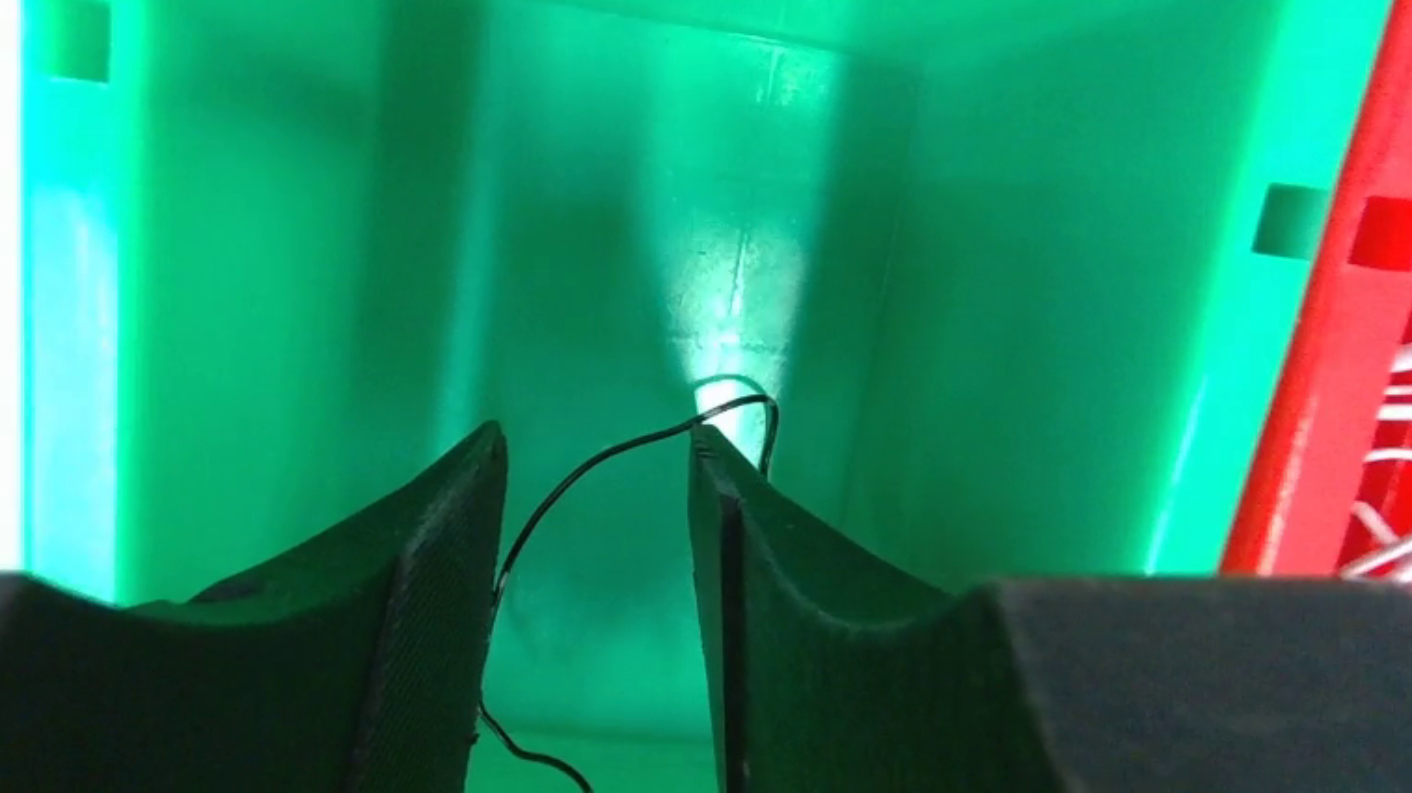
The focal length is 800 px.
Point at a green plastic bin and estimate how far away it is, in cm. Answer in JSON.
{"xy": [548, 164], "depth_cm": 14.6}
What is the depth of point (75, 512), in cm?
7.9
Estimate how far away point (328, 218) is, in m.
0.125
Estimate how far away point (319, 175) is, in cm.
11.8
